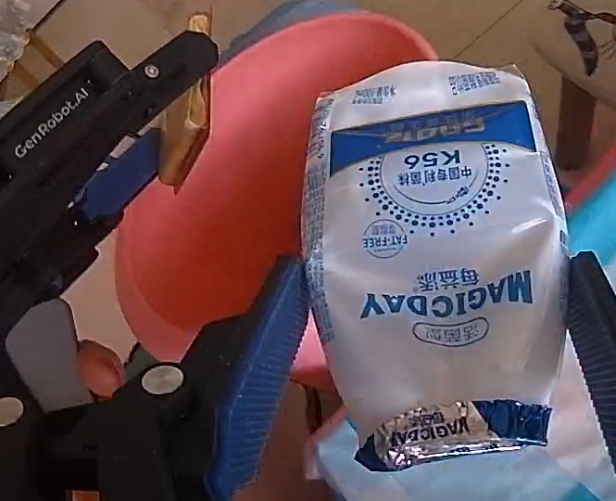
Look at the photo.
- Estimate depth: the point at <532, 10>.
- ~93.1 centimetres
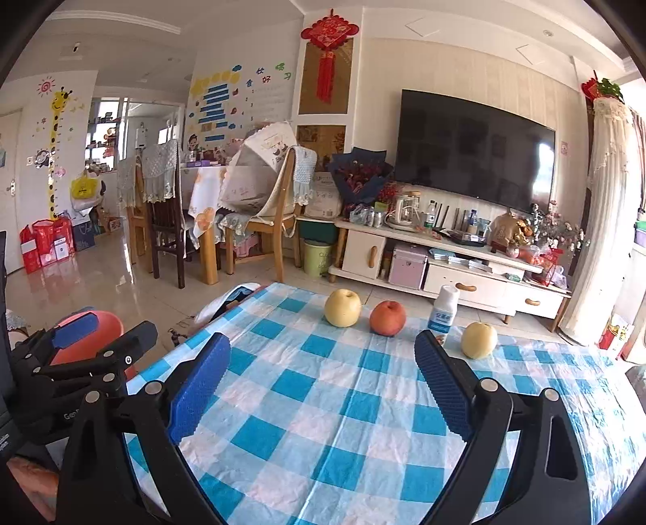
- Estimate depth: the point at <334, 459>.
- ~24.2 centimetres
